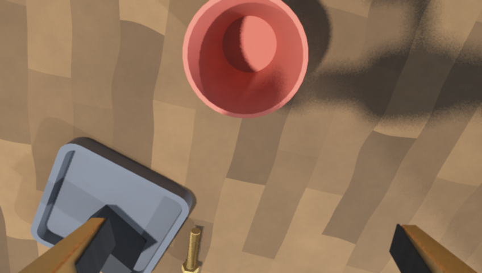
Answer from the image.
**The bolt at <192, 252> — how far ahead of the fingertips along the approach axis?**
172 millimeters.

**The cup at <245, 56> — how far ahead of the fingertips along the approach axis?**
187 millimeters.

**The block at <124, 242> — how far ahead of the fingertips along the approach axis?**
161 millimeters.

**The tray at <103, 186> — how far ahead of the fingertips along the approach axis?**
188 millimeters.

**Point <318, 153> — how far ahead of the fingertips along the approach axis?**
187 millimeters.

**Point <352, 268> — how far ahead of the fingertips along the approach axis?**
182 millimeters.

